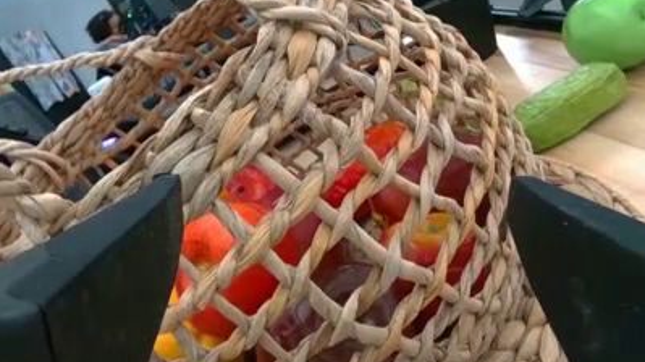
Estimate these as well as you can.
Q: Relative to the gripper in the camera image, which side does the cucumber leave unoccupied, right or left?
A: left
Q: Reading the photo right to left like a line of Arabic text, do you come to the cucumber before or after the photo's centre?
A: before
